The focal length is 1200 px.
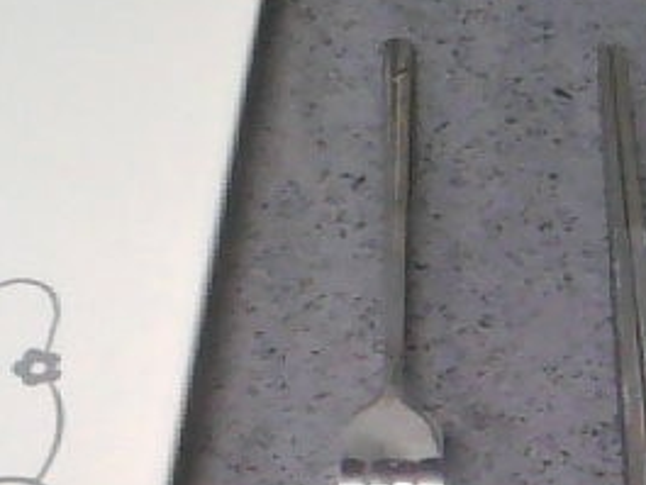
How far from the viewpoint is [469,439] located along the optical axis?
0.290 m

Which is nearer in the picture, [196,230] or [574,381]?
[574,381]

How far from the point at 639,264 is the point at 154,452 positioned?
133 millimetres

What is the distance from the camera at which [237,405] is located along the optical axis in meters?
0.301

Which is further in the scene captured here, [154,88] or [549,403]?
[154,88]

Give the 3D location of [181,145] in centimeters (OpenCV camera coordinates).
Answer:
(-4.0, -2.8, 35.5)

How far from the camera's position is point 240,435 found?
29.6 cm

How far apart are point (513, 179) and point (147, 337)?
110mm

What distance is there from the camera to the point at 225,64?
0.374 metres

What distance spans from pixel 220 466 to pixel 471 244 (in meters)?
0.091

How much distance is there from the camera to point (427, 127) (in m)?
0.355

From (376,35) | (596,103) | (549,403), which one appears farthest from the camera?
(376,35)

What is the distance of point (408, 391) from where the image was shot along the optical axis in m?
0.300

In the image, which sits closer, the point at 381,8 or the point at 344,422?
the point at 344,422

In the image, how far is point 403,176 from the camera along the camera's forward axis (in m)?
0.338

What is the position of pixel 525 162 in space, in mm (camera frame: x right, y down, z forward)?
(58, -23, 344)

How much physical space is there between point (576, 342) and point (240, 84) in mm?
124

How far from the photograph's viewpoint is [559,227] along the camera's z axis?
0.328 m

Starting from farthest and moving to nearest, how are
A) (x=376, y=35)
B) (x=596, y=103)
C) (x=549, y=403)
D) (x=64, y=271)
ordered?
(x=376, y=35) → (x=596, y=103) → (x=64, y=271) → (x=549, y=403)

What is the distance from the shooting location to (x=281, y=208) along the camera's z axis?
34.0 cm

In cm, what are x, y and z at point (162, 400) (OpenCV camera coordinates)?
(-3.9, 3.9, 30.1)

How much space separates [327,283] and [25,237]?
3.27 inches

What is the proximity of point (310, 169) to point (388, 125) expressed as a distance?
2.7 cm
